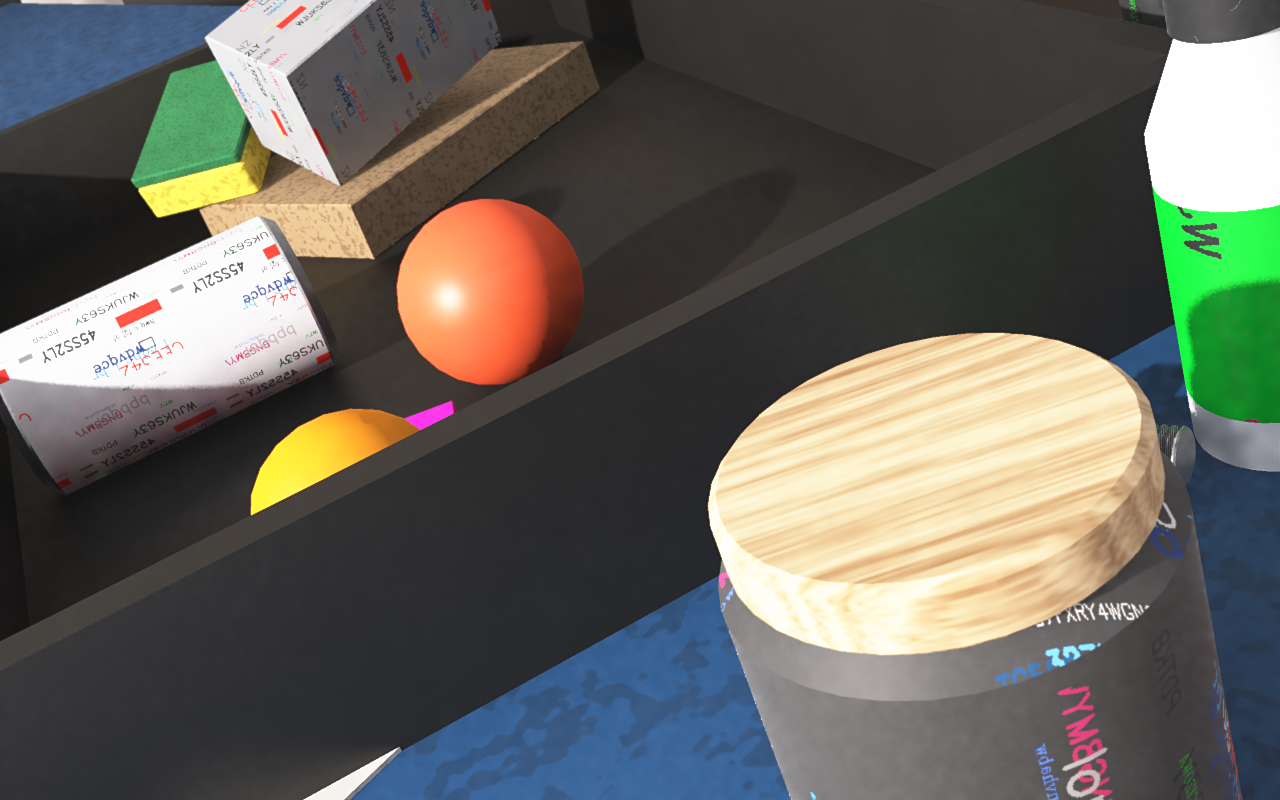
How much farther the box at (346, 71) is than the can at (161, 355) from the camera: 0.129m.
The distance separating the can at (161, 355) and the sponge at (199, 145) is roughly 0.219m.
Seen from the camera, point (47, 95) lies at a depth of 1.311m.
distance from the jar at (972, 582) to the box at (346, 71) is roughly 0.530m
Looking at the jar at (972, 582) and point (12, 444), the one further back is point (12, 444).
